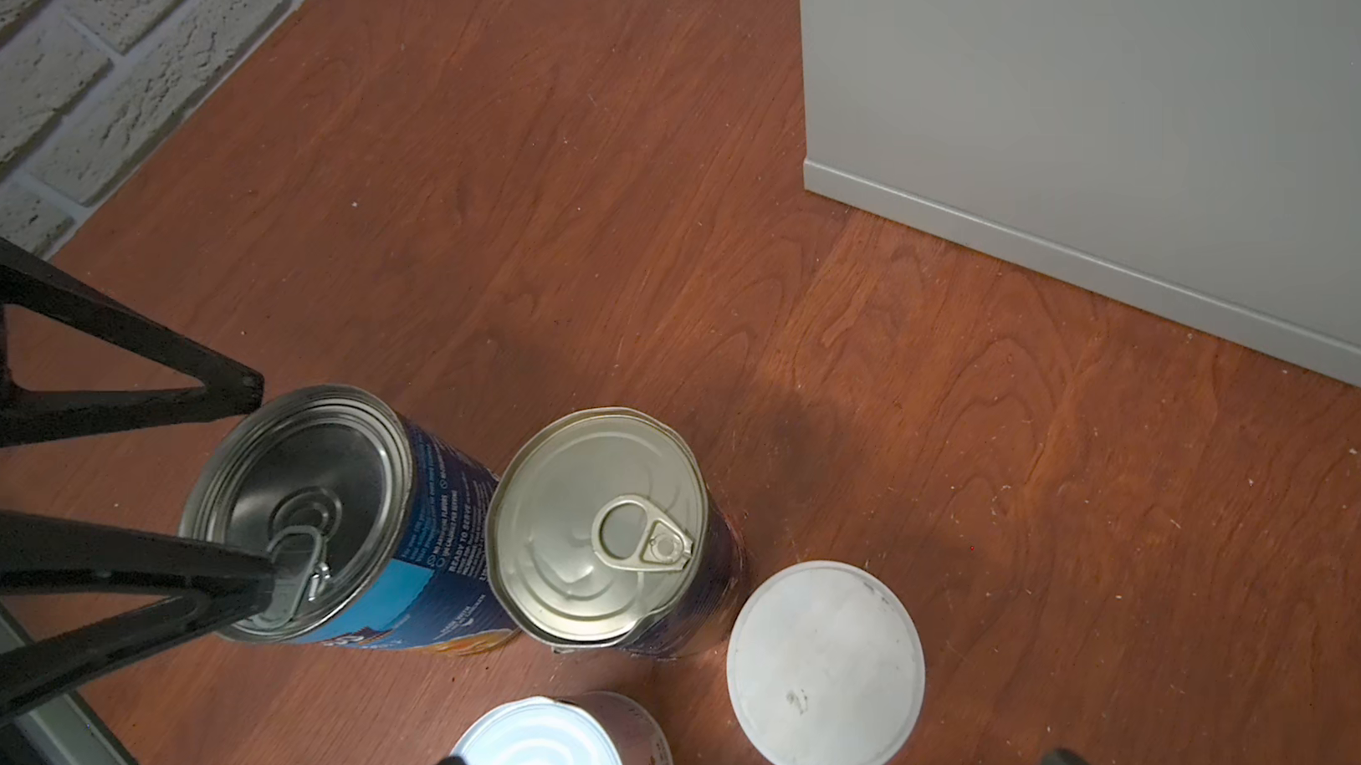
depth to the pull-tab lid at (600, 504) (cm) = 18.3
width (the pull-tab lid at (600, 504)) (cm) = 7.3
